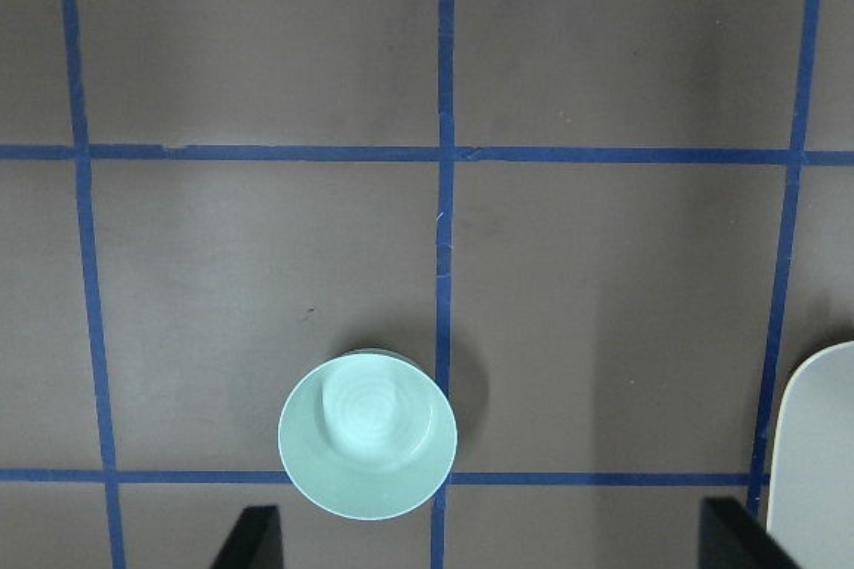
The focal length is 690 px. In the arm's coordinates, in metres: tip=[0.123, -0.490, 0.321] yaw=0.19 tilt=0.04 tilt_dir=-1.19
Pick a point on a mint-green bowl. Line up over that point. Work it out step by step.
Mint-green bowl: pixel (367, 437)
Going straight down, the gripper lands at: (450, 283)
Gap right in the image ≈ -0.063 m
Gap up in the image ≈ -0.114 m
Image right, in the arm's axes = (cos(yaw), sin(yaw)) = (cos(0.19), sin(0.19)) = (0.982, 0.189)
Image up, in the arm's axes = (-sin(yaw), cos(yaw)) = (-0.189, 0.982)
Move = gap right * image right + gap up * image up = -0.063 * (0.982, 0.189) + (-0.114) * (-0.189, 0.982) = (-0.040, -0.124) m
Target = tip + move = (0.123, -0.490) + (-0.040, -0.124) = (0.083, -0.614) m
Length of the move = sqrt((-0.040)^2 + (-0.124)^2) = 0.130 m
Already lined up (within 0.02 m)? 0.130 >= 0.02, so no
